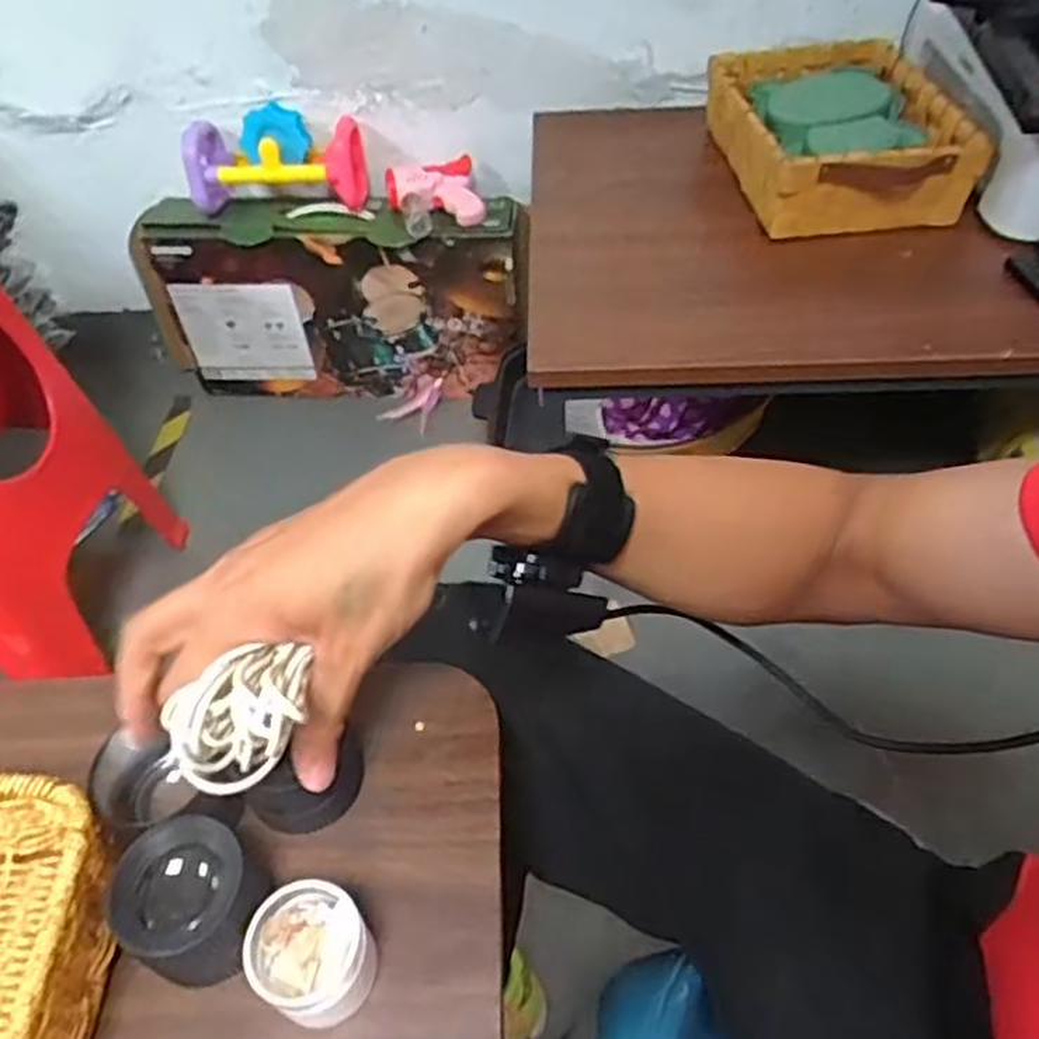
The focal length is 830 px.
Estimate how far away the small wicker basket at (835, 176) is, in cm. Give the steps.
Edges: (711, 140), (990, 140)
Actual size ≈ 35.5 cm
Size in pixels = 990 − 711 = 279 px
Distance = focal length × actual size / size in pixels = 830 × 35.5 / 279 = 105.6 cm
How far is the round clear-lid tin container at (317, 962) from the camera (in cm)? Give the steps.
Edges: (311, 878), (312, 1029)
Actual size ≈ 5.9 cm
Size in pixels = √((312 − 311)² + (1029 − 878)²) = 151 px
Distance = focal length × actual size / size in pixels = 830 × 5.9 / 151 = 32.4 cm
